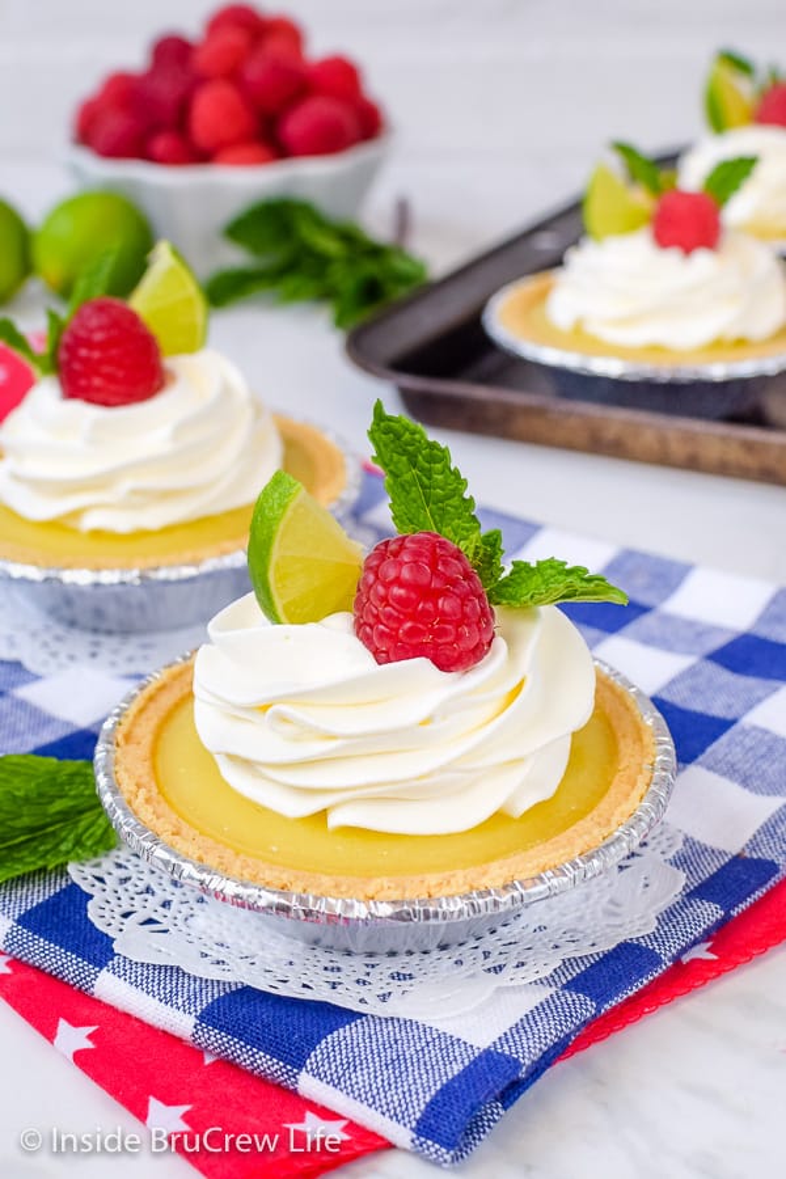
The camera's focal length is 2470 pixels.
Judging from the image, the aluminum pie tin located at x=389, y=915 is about 8.4 cm long.
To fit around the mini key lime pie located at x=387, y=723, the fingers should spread 8.9 cm.
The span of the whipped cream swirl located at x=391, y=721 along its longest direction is 6.2 cm.
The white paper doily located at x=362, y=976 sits 40.1 cm from the camera.
